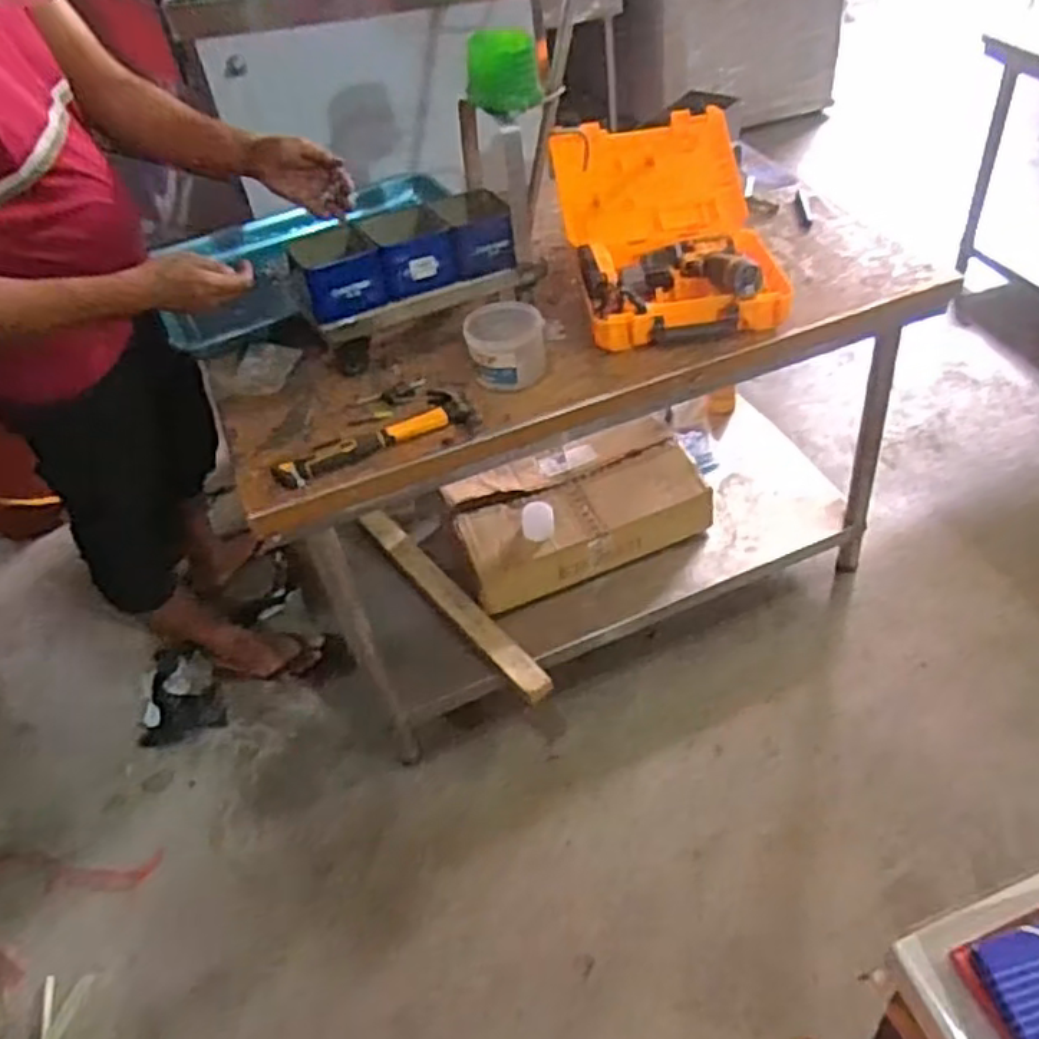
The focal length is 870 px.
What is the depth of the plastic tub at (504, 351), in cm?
129.3
